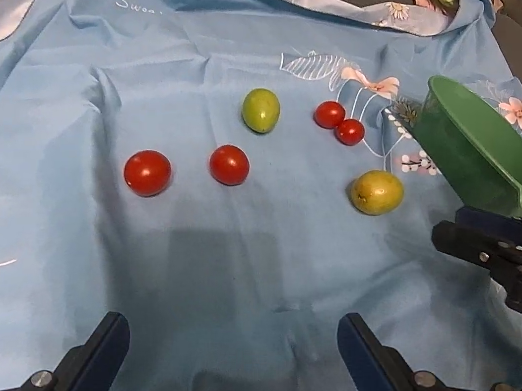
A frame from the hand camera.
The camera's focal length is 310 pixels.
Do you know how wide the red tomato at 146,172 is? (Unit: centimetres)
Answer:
About 3.1 cm across.
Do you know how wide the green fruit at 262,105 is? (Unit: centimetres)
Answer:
About 3.3 cm across.
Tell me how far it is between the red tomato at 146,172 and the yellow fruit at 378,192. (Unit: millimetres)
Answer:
Close to 164 mm.
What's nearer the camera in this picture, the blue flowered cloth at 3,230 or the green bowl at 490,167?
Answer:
The blue flowered cloth is in front.
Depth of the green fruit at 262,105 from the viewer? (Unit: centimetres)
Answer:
Looks like 24.1 cm.
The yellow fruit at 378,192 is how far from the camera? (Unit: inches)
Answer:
Approximately 8.2 in.
